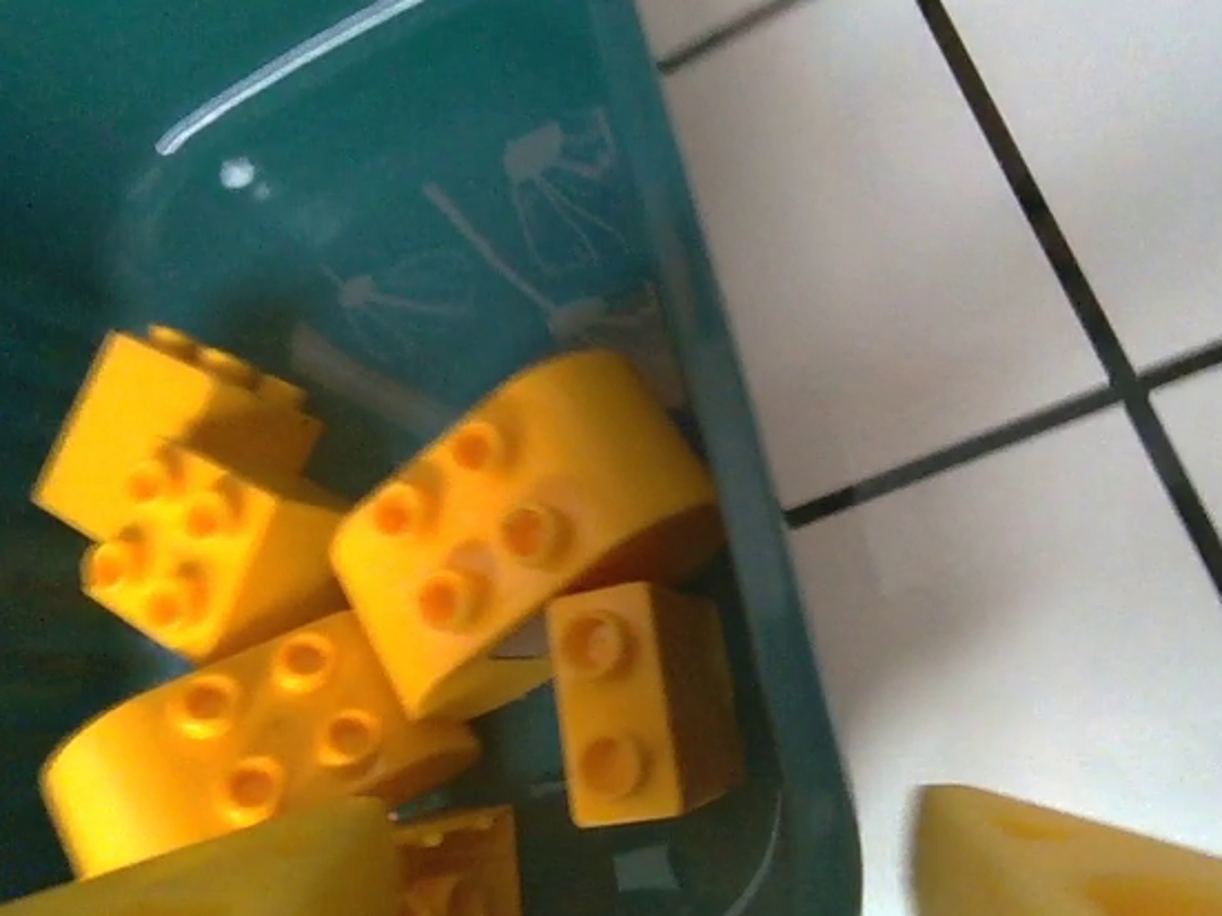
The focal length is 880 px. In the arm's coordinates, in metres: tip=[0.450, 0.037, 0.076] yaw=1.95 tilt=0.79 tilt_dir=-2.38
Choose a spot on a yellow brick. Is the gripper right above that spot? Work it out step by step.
Yellow brick: at (568, 484)
Where the gripper would land: (718, 818)
Offset right in the picture ≈ -0.018 m
Offset up in the picture ≈ 0.046 m
Picture right, in the arm's axes = (cos(yaw), sin(yaw)) = (cos(1.95), sin(1.95)) = (-0.370, 0.929)
Picture up, in the arm's axes = (-sin(yaw), cos(yaw)) = (-0.929, -0.370)
Move = offset right × picture right + offset up × picture up = -0.018 × (-0.370, 0.929) + 0.046 × (-0.929, -0.370) = (-0.036, -0.034) m
Target = tip + move = (0.450, 0.037) + (-0.036, -0.034) = (0.414, 0.003) m
Length of the move = √((-0.036)² + (-0.034)²) = 0.050 m
Lined up (within 0.02 m)? 0.050 ≥ 0.02, so no
